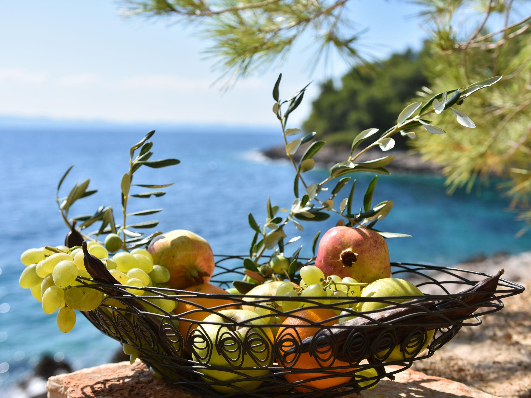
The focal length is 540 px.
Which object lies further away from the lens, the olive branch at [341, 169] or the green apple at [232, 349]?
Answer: the olive branch
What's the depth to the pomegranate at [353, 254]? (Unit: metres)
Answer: 0.525 m
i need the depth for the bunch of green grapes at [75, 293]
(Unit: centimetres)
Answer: 48.3 cm
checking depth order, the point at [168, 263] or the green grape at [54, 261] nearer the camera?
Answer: the green grape at [54, 261]
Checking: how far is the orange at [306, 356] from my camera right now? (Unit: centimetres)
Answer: 45.8 cm
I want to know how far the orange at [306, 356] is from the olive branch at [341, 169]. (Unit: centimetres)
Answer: 19.5 cm
